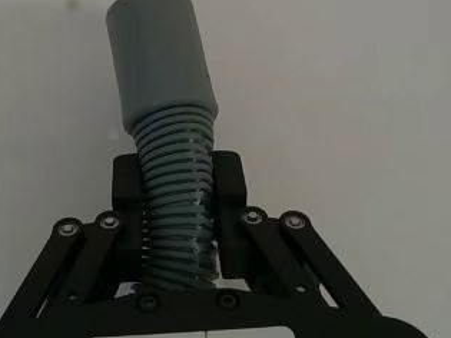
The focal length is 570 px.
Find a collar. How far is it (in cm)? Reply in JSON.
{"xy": [162, 53], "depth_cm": 16.8}
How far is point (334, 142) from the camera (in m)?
0.173
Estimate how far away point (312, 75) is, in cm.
18.0
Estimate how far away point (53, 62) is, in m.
0.180
